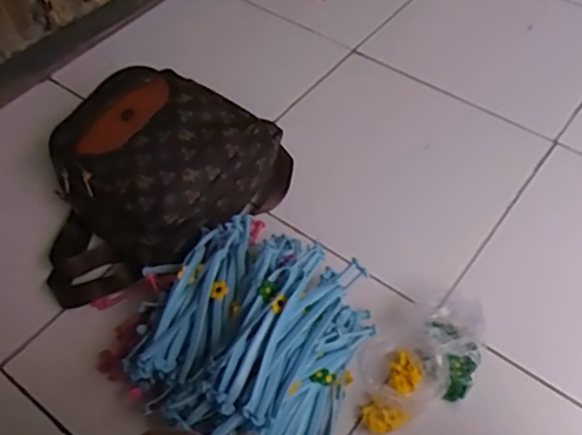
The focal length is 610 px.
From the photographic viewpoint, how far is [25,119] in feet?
3.319

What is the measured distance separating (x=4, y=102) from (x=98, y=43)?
0.628ft

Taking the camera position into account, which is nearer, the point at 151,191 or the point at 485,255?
the point at 151,191

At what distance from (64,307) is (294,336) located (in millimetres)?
330

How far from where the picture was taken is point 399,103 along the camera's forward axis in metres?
1.029

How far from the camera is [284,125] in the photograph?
0.991 metres

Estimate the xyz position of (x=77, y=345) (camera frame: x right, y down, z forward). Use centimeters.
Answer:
(-27.0, 16.2, 76.9)

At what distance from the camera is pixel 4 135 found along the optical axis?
3.215ft

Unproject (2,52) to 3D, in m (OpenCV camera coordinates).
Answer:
(-0.466, -0.266, 0.983)

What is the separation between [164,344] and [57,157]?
0.319m

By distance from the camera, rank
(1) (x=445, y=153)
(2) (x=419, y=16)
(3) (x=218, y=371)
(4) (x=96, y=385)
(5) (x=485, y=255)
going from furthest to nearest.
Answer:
1. (2) (x=419, y=16)
2. (1) (x=445, y=153)
3. (5) (x=485, y=255)
4. (4) (x=96, y=385)
5. (3) (x=218, y=371)

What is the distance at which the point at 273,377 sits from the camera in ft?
2.090

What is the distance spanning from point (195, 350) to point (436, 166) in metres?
0.490

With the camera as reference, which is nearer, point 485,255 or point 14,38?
point 485,255

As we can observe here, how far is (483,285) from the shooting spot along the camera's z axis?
0.824 meters

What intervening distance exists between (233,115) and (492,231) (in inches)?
15.94

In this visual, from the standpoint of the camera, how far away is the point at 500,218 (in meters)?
0.890

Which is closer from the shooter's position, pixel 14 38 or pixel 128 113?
pixel 128 113

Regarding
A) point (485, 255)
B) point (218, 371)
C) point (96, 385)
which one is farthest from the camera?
point (485, 255)

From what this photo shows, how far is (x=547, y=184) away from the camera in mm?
916

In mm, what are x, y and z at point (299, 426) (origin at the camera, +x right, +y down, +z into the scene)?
(9, 230, 671)

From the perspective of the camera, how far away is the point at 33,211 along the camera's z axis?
891 mm

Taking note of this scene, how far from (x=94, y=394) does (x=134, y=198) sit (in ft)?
0.800
